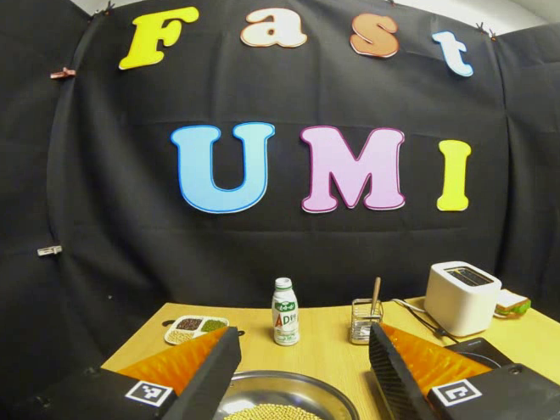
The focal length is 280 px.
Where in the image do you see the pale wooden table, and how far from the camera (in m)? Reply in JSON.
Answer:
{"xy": [322, 353], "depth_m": 0.560}

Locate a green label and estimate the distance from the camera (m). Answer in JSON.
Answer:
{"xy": [284, 312], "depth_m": 0.585}

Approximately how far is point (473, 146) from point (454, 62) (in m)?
0.42

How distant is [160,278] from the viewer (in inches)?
32.79

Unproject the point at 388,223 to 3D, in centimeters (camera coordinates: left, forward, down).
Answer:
(-37.4, 88.6, 5.5)

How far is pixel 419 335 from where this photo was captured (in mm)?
556

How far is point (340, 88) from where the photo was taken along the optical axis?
82.1 centimetres

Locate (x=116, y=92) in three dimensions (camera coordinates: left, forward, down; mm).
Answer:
(604, 767, -470)

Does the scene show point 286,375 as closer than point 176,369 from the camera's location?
No

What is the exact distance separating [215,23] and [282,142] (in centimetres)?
60.5

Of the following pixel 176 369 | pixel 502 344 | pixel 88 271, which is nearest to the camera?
pixel 176 369

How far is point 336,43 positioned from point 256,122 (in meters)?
0.46

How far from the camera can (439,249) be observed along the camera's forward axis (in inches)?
34.31

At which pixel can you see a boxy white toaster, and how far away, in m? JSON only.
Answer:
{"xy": [462, 297], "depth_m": 0.495}

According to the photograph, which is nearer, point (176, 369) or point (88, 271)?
point (176, 369)

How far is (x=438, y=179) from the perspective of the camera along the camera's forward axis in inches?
33.50

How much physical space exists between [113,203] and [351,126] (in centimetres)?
85.6

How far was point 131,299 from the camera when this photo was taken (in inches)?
32.42

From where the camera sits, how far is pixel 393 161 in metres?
0.85

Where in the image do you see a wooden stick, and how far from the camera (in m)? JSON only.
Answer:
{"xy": [376, 290], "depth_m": 0.641}

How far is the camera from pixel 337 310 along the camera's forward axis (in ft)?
2.55
